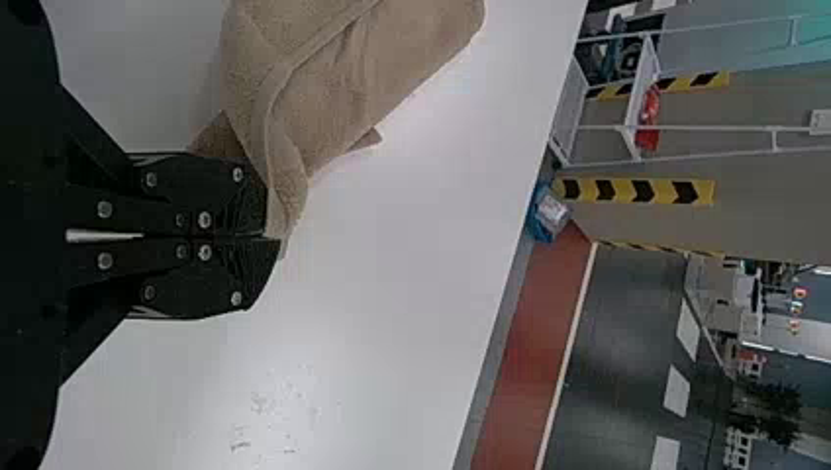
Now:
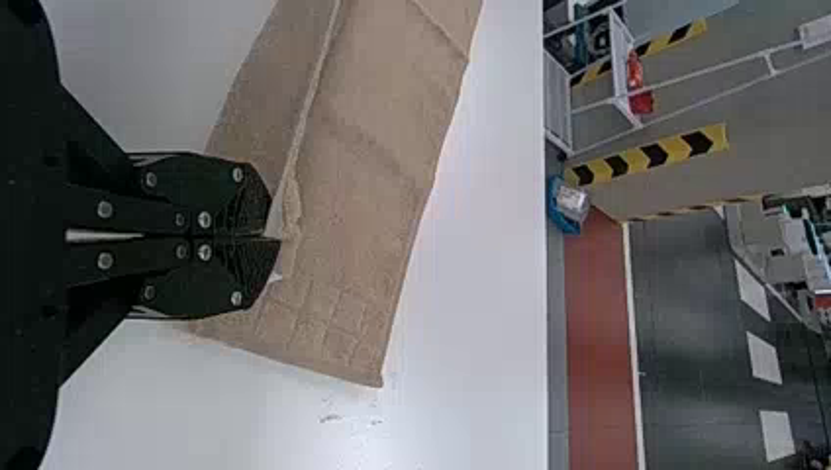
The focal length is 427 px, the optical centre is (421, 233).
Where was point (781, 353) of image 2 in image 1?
[693, 389]
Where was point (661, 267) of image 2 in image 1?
[615, 291]
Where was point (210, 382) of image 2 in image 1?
[127, 407]
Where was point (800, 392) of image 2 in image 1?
[697, 427]
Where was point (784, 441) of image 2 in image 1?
[669, 466]
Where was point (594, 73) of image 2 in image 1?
[613, 92]
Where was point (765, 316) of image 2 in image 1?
[691, 354]
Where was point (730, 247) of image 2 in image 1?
[683, 287]
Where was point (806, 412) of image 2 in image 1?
[696, 444]
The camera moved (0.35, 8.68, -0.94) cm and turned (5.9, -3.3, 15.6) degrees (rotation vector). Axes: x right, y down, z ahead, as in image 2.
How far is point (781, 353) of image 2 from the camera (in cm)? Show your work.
In image 1: (693, 389)
Lens distortion: small
With the camera's turn undone = (693, 389) rotated by (-5.9, 3.3, -15.6) degrees = (781, 358)
Disparity in y = 358 - 353 = 5 px, too small to triangulate
Estimated depth ≈ 693.7 cm
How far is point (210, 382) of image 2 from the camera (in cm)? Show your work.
In image 1: (127, 407)
Lens distortion: small
With the camera's turn undone = (127, 407) rotated by (-5.9, 3.3, -15.6) degrees = (210, 526)
Disparity in y = 526 - 382 = 144 px
Pixels from centre = 526 - 233 = 293 px
Depth = (focal length · move down - pixels from centre · move ahead) / disparity = (427 · 8.68 - 293 · (-0.94)) / 144 = (3706.36 - (-275.42)) / 144 = 3981.78 / 144 = 27.7 cm
